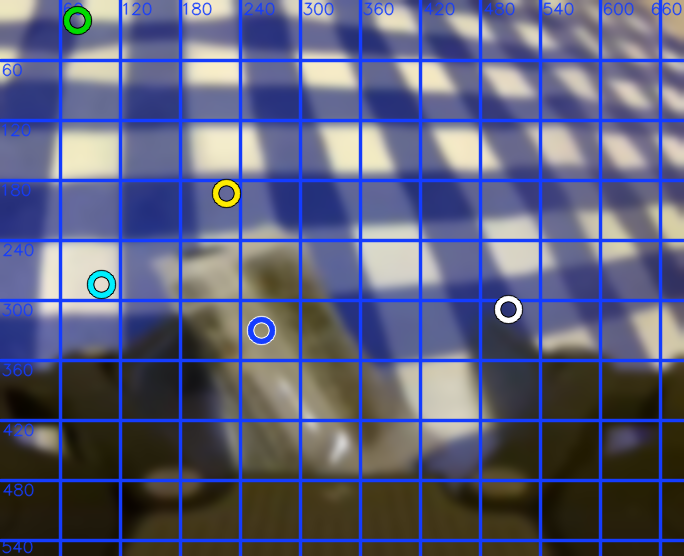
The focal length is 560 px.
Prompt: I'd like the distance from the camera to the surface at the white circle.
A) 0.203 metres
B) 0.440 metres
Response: A)

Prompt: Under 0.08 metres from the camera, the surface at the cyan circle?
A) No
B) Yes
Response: A)

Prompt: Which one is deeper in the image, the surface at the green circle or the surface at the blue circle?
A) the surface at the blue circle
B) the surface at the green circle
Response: B)

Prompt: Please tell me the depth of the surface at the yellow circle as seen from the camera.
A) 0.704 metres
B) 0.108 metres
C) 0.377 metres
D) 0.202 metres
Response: D)

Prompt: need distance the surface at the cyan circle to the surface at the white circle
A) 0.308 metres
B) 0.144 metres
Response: B)

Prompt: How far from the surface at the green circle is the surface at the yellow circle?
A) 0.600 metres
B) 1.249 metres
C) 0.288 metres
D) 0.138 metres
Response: D)

